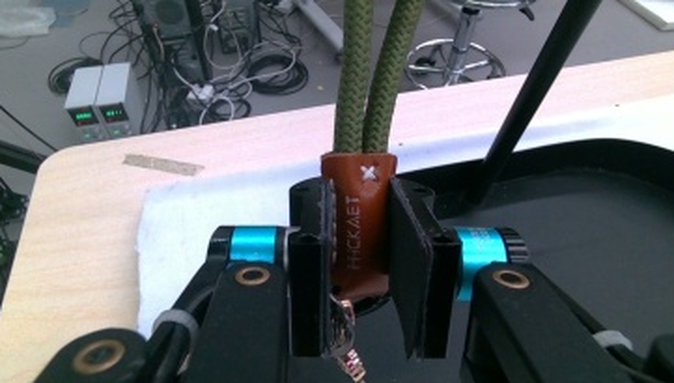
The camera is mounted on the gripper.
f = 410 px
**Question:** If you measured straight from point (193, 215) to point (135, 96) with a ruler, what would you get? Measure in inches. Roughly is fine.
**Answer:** About 48 in, straight-line.

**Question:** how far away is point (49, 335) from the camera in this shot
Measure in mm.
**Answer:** Point (49, 335) sits about 229 mm away.

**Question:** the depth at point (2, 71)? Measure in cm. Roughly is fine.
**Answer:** 161 cm.

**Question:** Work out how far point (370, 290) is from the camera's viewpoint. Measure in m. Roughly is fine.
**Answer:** Roughly 0.10 m from the viewpoint.

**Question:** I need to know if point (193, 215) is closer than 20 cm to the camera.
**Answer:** no

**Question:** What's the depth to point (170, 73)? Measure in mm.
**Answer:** I'd estimate 1408 mm.

